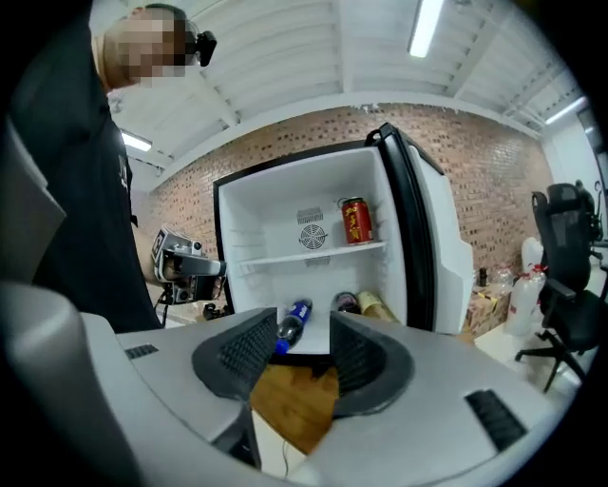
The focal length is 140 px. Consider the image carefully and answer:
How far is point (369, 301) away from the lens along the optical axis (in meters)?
0.334

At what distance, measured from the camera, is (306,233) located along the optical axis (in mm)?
492

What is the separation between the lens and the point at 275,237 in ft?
1.687

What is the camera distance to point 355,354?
7.4 centimetres

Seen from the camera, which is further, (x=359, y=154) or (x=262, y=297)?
(x=262, y=297)

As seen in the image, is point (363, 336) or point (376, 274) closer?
point (363, 336)

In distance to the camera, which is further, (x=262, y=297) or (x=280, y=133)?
(x=280, y=133)

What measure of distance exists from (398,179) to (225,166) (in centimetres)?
181.7

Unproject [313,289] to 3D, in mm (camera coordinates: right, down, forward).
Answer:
(31, 173, 488)

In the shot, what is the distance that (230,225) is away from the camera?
364 mm

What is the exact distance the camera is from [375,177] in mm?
290

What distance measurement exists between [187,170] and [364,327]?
2.466 m

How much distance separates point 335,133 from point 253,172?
147.4 cm

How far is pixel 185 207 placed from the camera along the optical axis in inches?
59.95

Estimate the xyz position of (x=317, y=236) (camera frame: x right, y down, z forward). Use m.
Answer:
(0.046, -0.014, 0.483)

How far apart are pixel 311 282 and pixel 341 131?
62.66 inches

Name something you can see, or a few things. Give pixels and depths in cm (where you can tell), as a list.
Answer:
- smooth red can (356, 222): 33.5 cm
- white wire shelf (313, 255)

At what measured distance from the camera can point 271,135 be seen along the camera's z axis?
1.404 m
